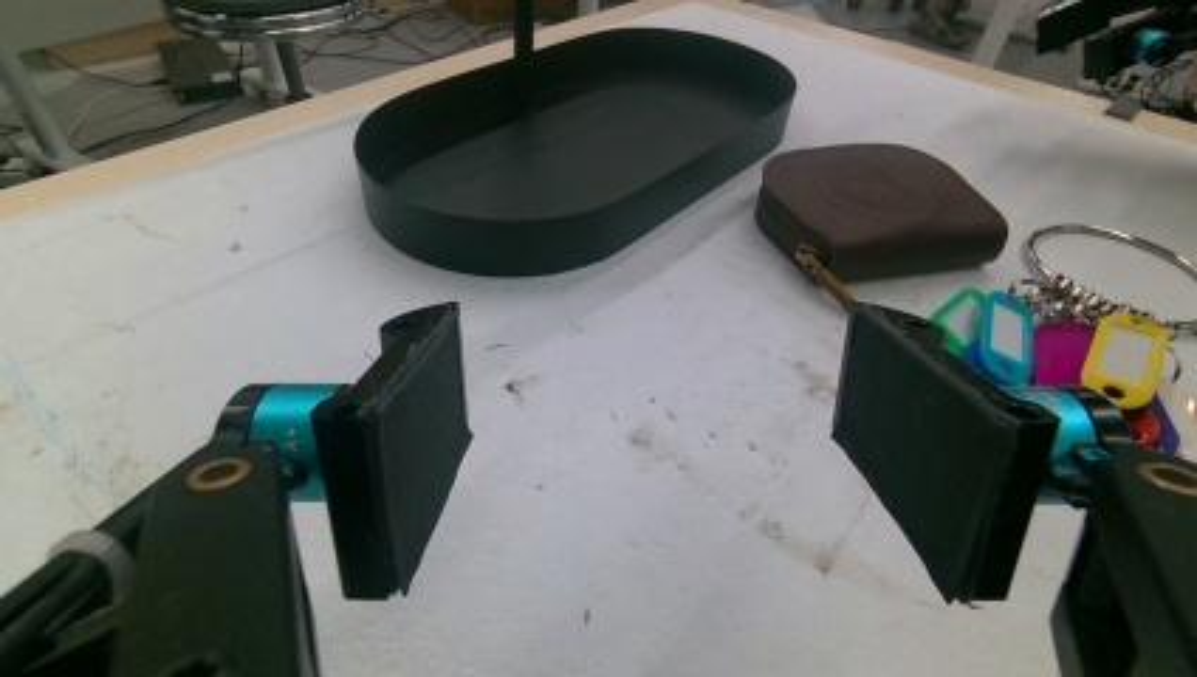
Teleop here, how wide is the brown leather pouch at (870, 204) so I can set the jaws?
11.1 cm
